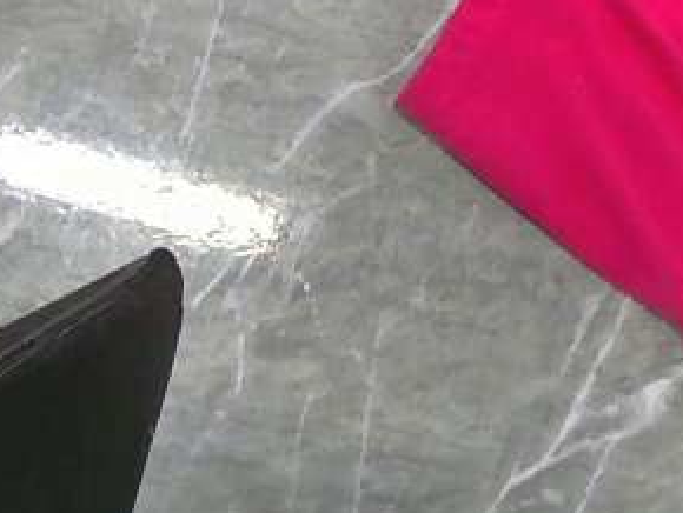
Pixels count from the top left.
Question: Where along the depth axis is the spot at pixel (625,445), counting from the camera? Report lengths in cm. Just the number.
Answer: 35

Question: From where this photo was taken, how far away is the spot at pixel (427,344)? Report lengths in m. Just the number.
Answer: 0.34

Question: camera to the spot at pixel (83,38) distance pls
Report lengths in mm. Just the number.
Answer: 335

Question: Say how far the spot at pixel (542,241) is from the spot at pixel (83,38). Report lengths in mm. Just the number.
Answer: 184

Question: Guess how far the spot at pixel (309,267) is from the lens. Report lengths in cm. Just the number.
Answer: 34

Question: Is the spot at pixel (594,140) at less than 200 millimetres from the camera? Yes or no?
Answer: no

